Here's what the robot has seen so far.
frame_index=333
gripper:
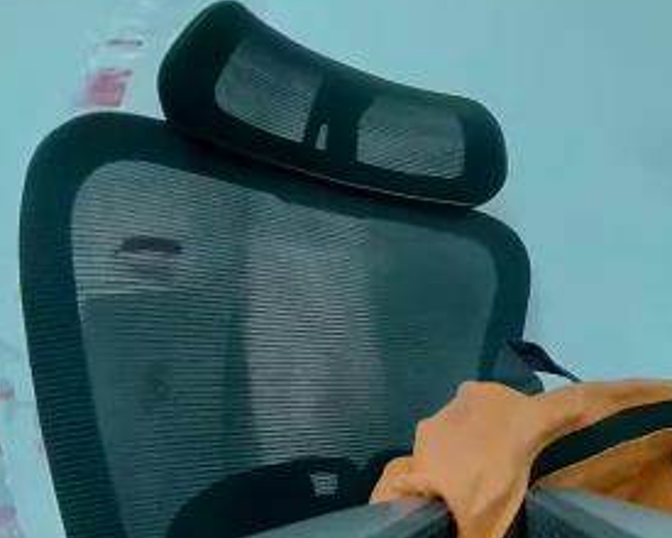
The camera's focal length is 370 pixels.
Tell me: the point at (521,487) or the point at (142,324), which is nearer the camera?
point at (521,487)
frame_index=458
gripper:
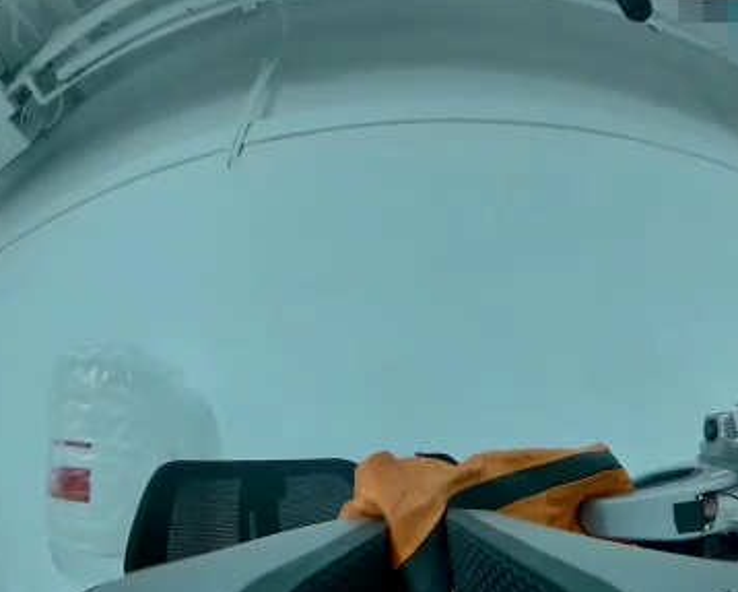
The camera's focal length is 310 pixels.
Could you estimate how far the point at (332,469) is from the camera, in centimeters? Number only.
45.3
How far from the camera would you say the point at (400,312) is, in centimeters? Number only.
70.7
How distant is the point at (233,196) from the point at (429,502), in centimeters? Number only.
107.9
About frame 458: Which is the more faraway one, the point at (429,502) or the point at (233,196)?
point at (233,196)
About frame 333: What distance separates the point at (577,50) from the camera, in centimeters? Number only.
49.1
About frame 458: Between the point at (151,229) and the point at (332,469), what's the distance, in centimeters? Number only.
102.8
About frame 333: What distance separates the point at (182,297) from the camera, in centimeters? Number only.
33.8
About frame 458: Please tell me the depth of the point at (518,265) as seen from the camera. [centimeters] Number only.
71.9
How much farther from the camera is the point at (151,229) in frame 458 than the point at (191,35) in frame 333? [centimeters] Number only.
70.1
